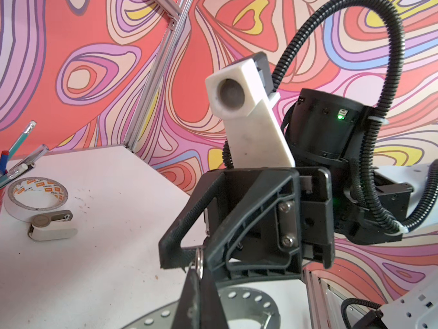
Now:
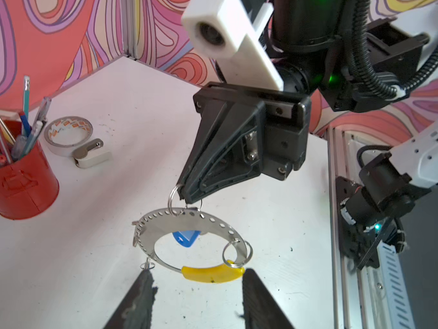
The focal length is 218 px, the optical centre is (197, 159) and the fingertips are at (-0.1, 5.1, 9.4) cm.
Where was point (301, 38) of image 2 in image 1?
[314, 148]
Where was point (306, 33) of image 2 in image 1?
[318, 145]
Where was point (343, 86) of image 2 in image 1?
[346, 207]
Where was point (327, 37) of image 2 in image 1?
[336, 156]
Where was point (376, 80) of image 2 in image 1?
[381, 208]
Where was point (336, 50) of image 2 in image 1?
[338, 174]
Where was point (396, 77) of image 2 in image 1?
[392, 214]
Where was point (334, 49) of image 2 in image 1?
[337, 172]
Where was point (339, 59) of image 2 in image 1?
[340, 183]
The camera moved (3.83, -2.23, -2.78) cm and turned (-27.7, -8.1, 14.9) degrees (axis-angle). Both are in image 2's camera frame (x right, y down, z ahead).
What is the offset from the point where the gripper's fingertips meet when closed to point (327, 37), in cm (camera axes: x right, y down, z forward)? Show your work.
Match in image 1: (336, 156)
Lens distortion: small
With the camera's turn undone = (336, 156) rotated by (27.7, 8.1, -14.9) degrees = (395, -23)
Parallax in x = 395 - 327 = 68 px
Pixels from centre = 395 - 197 = 198 px
Depth = (focal length × move right - pixels from centre × move ahead) / parallax = (218 × 3.83 - 198 × (-2.78)) / 68 = (834.94 - (-550.44)) / 68 = 1385.38 / 68 = 20.4 cm
Right of the camera ≈ 12.2 cm
Down from the camera ≈ -10.8 cm
Offset = (right, down, depth) - fingertips = (12.2, -10.8, 20.4) - (-0.1, 5.1, 9.4) = (12.3, -15.9, 11.0) cm
Between the fingers? no
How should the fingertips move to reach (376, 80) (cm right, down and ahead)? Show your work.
Match in image 1: (381, 208)
Lens distortion: small
With the camera's turn undone = (381, 208) rotated by (27.7, 8.1, -14.9) degrees = (451, 34)
Parallax in x = 451 - 376 = 75 px
Pixels from centre = 451 - 197 = 254 px
Depth = (focal length × move right - pixels from centre × move ahead) / parallax = (218 × 3.83 - 254 × (-2.78)) / 75 = (834.94 - (-706.12)) / 75 = 1541.06 / 75 = 20.5 cm
Right of the camera ≈ 16.9 cm
Down from the camera ≈ -7.0 cm
Offset = (right, down, depth) - fingertips = (16.9, -7.0, 20.5) - (-0.1, 5.1, 9.4) = (17.0, -12.1, 11.1) cm
Between the fingers? no
